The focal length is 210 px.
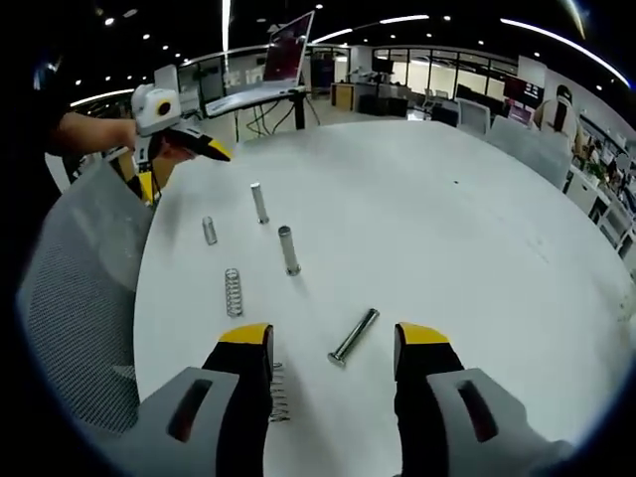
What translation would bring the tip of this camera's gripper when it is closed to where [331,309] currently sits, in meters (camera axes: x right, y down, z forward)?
(0.000, 0.007, 0.062)

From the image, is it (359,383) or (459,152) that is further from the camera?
(459,152)

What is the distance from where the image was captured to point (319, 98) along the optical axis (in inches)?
193.23

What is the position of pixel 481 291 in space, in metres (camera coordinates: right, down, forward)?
(0.176, 0.065, 0.187)

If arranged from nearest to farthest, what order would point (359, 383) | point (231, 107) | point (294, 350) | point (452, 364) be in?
point (452, 364) < point (359, 383) < point (294, 350) < point (231, 107)

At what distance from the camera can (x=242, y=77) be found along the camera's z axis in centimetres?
382.9

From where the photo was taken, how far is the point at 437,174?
1.296 feet

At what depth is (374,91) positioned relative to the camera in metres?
4.040

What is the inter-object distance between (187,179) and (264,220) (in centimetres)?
30.7

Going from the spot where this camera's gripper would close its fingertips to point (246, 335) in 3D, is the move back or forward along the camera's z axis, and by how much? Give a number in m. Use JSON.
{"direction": "back", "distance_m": 0.035}

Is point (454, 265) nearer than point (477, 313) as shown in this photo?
No

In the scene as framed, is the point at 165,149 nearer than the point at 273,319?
No

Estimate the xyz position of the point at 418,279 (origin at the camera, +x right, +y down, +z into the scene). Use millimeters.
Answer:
(98, 48, 207)

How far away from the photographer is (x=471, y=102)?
57.19 inches

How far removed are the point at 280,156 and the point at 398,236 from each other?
34.2cm

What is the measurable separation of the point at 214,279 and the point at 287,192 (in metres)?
0.187

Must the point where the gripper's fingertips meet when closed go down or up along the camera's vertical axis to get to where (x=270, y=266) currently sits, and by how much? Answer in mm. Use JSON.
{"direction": "up", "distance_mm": 27}

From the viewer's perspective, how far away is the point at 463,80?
3.457m

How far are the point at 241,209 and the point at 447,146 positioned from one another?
0.617m

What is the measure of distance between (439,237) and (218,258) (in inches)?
11.27

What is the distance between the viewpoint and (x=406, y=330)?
0.093 metres

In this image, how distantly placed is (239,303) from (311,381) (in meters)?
0.100

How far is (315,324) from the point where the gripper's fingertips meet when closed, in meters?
0.056

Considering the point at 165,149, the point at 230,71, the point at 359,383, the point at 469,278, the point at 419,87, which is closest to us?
the point at 359,383

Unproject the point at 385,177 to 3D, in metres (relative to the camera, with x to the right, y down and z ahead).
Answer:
(0.109, -0.108, 0.375)

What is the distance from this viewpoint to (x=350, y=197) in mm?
324

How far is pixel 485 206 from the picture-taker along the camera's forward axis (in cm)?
31.1
